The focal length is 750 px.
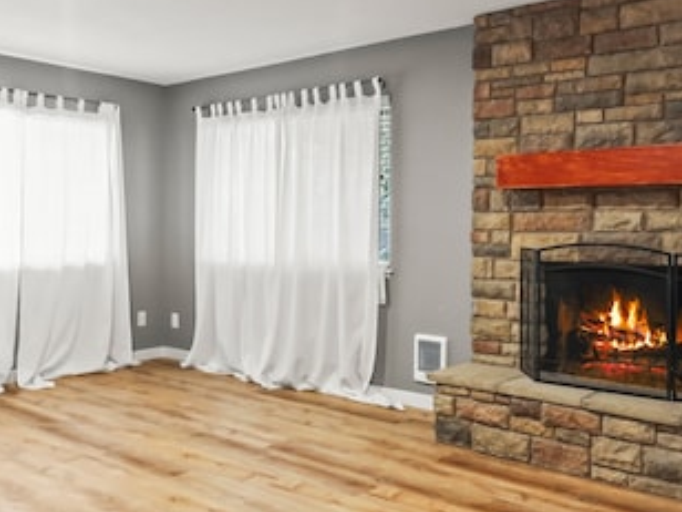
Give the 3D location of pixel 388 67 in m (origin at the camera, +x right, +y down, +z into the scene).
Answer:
(0.31, -1.30, 5.21)

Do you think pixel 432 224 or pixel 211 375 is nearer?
pixel 432 224

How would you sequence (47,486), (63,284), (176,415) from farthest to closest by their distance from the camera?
(63,284) → (176,415) → (47,486)

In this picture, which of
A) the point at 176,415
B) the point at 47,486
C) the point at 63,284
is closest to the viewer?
the point at 47,486

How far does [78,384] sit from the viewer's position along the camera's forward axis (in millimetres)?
5522

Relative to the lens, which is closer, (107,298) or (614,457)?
(614,457)

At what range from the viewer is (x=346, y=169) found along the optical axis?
536 centimetres

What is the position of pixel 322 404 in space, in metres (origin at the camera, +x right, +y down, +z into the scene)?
(-0.14, 1.00, 5.15)

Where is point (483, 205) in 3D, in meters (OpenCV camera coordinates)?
(0.84, -0.31, 4.63)

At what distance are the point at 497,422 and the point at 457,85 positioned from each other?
2123mm

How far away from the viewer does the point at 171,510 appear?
10.5ft

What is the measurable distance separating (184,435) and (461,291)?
76.6 inches

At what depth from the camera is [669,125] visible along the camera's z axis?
4.00 meters

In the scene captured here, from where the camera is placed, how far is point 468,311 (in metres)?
4.87

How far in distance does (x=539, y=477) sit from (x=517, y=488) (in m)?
0.23

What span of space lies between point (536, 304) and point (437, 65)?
5.57ft

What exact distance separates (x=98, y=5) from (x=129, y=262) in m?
2.76

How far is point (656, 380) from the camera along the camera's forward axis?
13.2ft

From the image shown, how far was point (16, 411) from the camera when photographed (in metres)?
4.75

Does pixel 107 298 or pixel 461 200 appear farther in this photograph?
pixel 107 298

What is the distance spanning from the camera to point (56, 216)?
18.7 ft

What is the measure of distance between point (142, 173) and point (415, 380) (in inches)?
121

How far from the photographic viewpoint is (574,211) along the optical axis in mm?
4289
